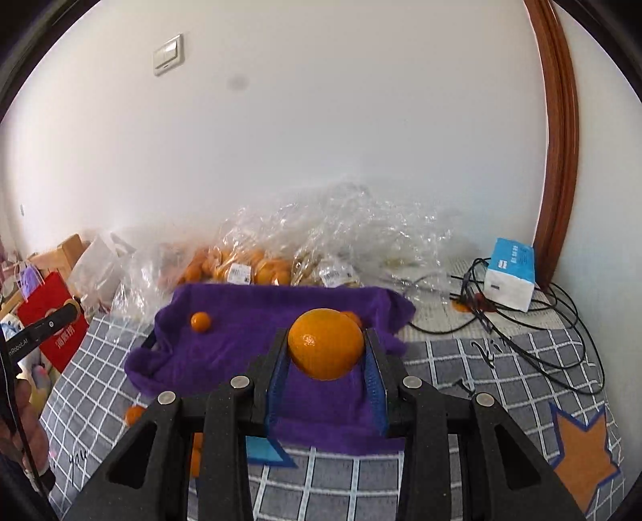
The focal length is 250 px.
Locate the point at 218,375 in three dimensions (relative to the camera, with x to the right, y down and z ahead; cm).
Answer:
(-13.6, 13.0, 27.2)

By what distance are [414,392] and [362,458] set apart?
7.06 inches

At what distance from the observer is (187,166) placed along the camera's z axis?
1.468ft

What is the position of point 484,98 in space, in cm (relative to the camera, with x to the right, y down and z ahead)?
(28.9, -31.9, 29.6)

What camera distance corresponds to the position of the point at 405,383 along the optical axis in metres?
0.074

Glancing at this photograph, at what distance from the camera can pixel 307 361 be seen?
9.9cm

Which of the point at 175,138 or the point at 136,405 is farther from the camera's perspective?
the point at 175,138

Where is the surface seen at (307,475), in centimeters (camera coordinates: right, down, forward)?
(-1.8, 19.0, 17.3)

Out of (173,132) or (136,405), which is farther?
(173,132)

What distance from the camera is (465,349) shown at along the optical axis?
26.8 centimetres

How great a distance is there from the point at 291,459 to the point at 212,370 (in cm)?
15.6

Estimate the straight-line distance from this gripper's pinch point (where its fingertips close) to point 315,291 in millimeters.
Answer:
229

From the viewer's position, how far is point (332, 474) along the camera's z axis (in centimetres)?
17.2

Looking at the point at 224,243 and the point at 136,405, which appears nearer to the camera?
the point at 136,405

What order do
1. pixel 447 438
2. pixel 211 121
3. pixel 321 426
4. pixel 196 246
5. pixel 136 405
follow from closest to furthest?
pixel 447 438 → pixel 321 426 → pixel 136 405 → pixel 211 121 → pixel 196 246

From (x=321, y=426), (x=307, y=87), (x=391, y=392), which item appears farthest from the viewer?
(x=307, y=87)

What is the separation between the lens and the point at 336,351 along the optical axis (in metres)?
0.099

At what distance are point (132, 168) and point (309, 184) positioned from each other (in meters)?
0.491

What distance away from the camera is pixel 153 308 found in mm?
366

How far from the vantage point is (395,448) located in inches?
7.24

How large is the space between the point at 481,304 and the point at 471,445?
34.4cm

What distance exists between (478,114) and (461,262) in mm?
298

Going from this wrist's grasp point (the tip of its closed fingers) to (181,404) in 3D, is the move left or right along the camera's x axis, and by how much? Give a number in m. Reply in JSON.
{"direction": "left", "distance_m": 0.049}

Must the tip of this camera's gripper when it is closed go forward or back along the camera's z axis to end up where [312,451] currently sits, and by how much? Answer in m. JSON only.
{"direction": "forward", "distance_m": 0.065}

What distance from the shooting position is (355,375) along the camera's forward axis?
0.256m

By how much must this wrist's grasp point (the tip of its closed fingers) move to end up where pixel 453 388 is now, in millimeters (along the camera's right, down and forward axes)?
(140, 92, 97)

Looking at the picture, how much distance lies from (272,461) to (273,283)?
11.31 inches
